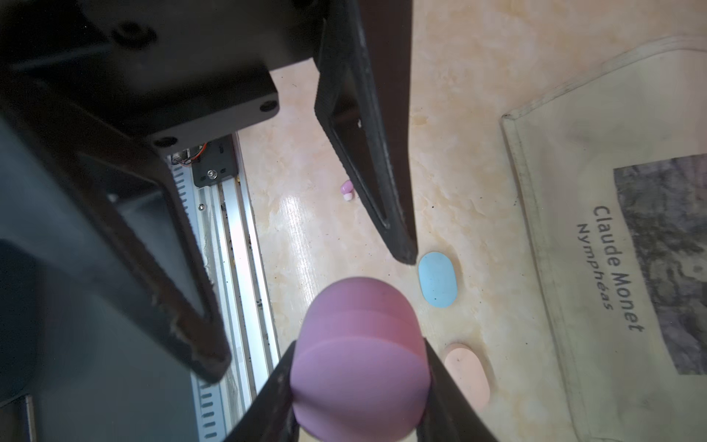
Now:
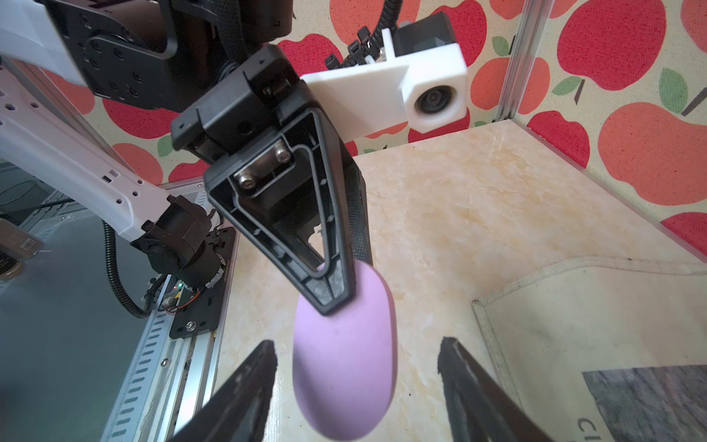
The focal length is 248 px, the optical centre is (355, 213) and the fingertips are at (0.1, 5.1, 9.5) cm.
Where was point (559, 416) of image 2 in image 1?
[575, 207]
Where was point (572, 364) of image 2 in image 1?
[606, 162]
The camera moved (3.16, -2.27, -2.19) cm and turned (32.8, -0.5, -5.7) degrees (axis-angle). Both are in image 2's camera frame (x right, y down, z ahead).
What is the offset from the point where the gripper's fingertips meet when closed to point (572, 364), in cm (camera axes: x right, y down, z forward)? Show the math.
Match in image 1: (606, 162)
Lens distortion: small
Corrected for the turn = (606, 162) rotated by (-32.8, 0.5, 5.7) degrees = (628, 338)
Shift in x = 628 − 572 = 56 px
Pixels from centre = 628 − 355 = 273 px
Depth = (focal length × move right − pixels from centre × move ahead) ÷ shift = (248 × 3.16 − 273 × (-2.19)) ÷ 56 = (783.68 − (-597.87)) ÷ 56 = 1381.55 ÷ 56 = 24.7 cm
Right of the camera ≈ 21.7 cm
Down from the camera ≈ 14.2 cm
Offset = (right, down, depth) − fingertips = (21.7, 14.2, 24.7) − (0.1, 5.1, 9.5) = (21.6, 9.1, 15.2) cm
Between the fingers? no
